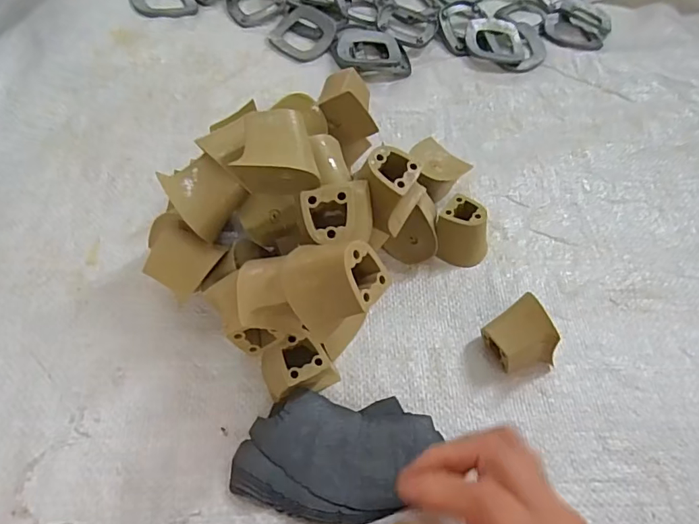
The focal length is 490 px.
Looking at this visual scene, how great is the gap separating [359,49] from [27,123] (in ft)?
1.013

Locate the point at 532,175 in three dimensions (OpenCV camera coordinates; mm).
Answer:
(158, -75, 424)

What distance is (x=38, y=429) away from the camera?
11.30 inches

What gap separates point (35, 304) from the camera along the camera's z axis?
0.330m

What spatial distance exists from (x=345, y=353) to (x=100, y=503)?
164 mm

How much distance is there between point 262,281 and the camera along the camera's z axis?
0.861 ft

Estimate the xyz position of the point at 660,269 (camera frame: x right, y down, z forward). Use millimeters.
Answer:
(242, 6, 381)

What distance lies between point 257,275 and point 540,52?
0.415 metres

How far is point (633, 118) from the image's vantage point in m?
0.470

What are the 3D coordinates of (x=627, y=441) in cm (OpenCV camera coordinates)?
(17.7, 11.4, 31.0)

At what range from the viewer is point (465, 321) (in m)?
0.349

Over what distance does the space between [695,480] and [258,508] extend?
0.266m

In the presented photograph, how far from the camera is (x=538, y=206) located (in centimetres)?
40.9

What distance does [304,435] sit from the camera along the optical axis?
28.6 centimetres

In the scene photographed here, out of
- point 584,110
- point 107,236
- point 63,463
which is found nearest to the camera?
point 63,463

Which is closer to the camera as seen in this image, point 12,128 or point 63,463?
point 63,463

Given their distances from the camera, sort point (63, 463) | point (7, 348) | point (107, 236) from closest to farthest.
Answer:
point (63, 463) < point (7, 348) < point (107, 236)

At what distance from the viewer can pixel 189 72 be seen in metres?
0.463

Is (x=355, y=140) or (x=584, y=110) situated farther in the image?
(x=584, y=110)

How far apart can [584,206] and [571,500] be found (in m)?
0.233

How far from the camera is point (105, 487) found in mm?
275

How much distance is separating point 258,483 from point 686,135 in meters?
0.481
